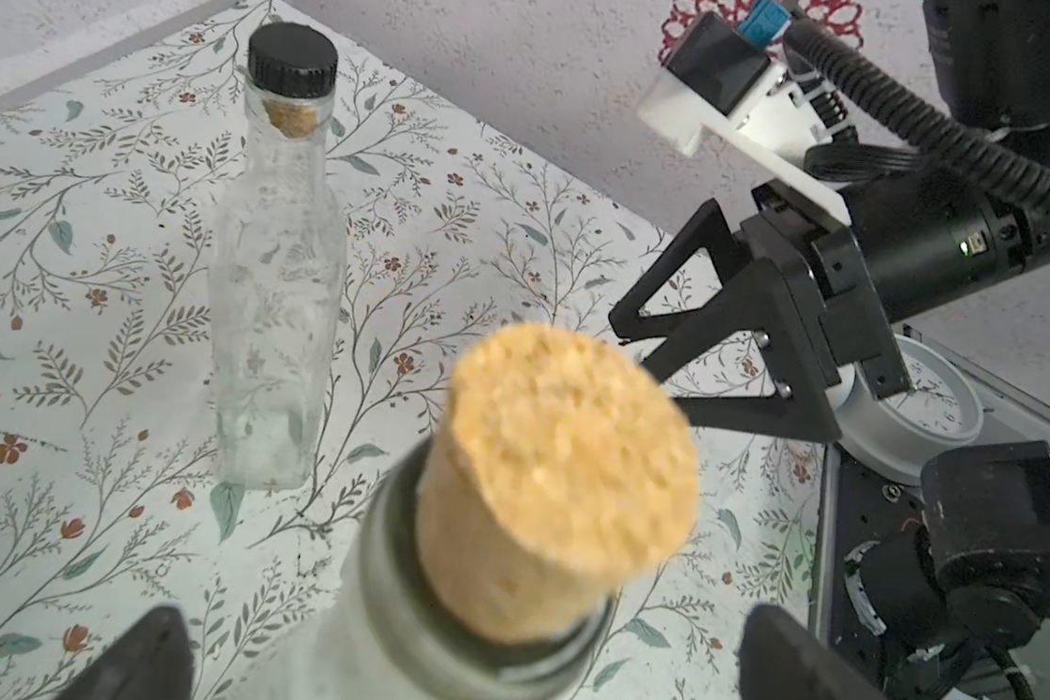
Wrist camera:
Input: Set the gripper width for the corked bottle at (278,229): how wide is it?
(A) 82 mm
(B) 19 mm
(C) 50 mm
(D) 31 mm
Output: (C)
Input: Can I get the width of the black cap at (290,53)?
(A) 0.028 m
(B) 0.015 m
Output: (A)
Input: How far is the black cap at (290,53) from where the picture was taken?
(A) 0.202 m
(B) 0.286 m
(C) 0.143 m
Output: (A)
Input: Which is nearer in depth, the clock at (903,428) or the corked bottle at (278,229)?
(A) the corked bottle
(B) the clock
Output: (A)
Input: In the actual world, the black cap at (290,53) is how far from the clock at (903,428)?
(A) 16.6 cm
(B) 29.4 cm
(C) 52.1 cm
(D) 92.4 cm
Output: (C)
